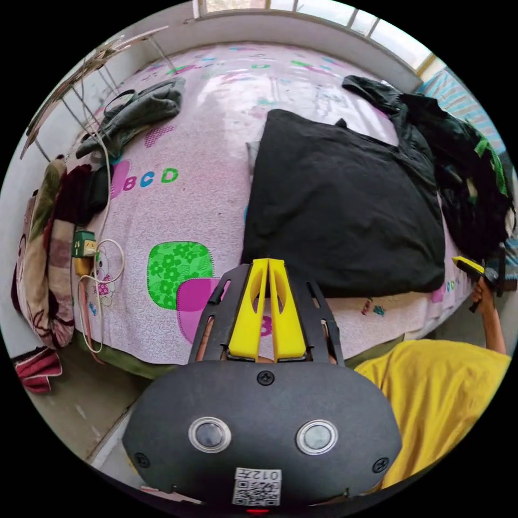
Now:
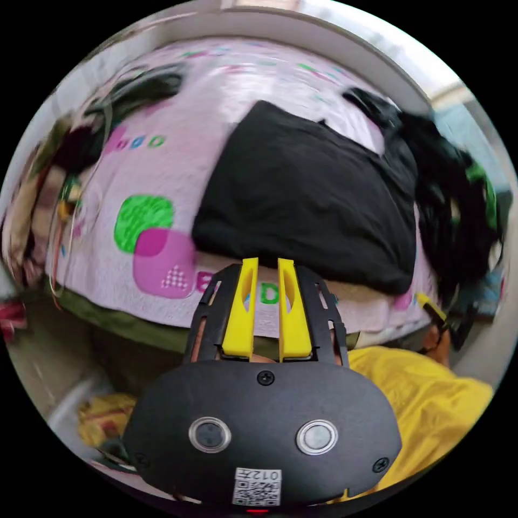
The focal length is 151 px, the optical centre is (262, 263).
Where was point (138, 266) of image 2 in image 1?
[184, 321]
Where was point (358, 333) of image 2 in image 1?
[403, 335]
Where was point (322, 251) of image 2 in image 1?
[372, 272]
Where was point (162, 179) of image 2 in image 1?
[188, 221]
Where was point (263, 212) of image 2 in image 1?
[314, 246]
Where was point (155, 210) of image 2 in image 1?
[189, 259]
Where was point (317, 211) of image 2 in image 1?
[362, 232]
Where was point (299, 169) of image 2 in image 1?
[337, 187]
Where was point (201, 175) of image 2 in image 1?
[233, 209]
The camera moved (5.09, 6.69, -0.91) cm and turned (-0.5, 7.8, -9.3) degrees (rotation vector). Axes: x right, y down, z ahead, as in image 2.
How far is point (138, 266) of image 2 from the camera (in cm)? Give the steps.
In image 1: (184, 321)
Lens distortion: too large to triangulate
Estimated depth ≈ 22.0 cm
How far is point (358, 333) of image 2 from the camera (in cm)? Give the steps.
In image 1: (403, 335)
Lens distortion: too large to triangulate
Estimated depth ≈ 32.6 cm
